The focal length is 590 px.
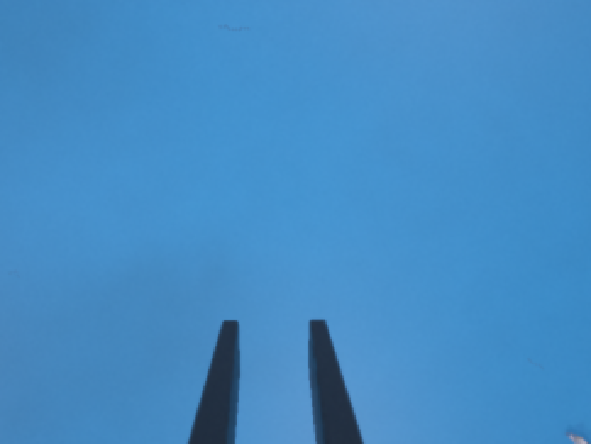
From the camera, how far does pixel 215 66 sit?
0.175m

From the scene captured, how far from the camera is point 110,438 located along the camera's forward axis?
0.226 metres

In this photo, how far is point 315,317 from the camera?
210 millimetres

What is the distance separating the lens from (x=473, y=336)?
21.6 centimetres

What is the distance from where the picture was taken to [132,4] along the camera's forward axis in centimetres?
16.6

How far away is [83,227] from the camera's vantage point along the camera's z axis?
0.632ft

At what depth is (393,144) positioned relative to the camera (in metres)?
0.188
